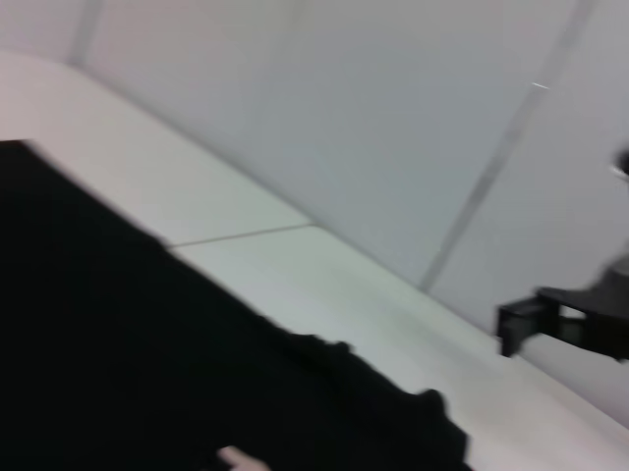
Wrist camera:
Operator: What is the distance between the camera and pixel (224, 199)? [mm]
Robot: Somewhere near 863mm.
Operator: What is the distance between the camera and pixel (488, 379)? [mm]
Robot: Somewhere near 724mm.
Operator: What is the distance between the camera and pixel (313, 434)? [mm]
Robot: Somewhere near 457mm.
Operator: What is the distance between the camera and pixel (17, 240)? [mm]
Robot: Somewhere near 508mm.
